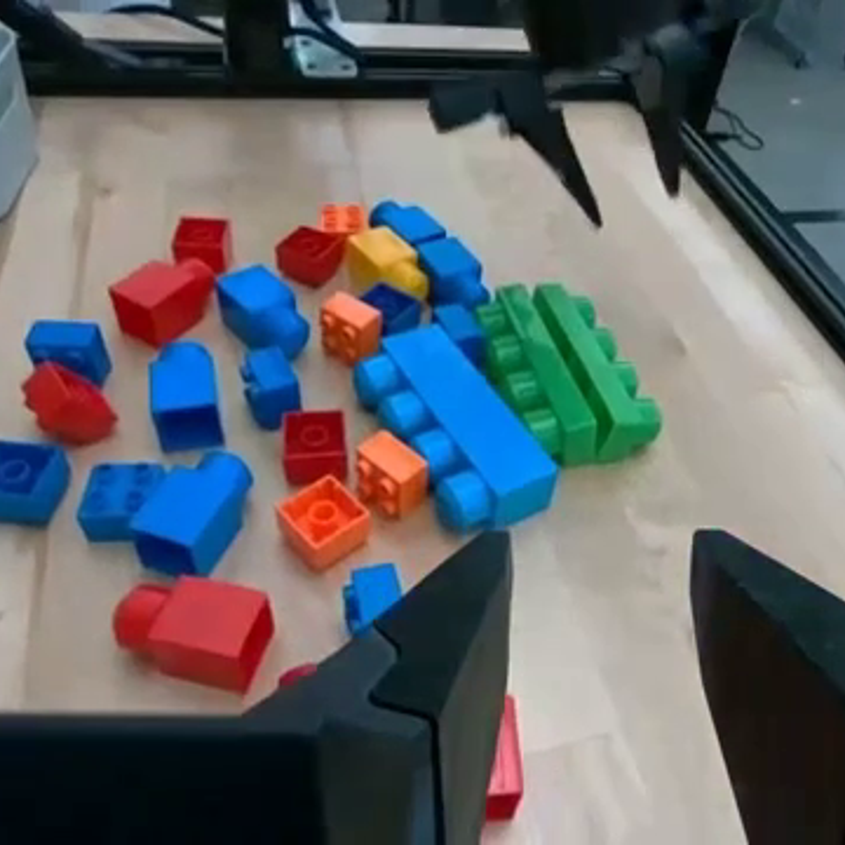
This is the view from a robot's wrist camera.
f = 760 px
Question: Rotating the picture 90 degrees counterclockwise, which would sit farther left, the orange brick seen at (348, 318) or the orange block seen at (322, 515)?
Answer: the orange brick

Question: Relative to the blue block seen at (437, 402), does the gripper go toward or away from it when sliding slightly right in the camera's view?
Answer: away from

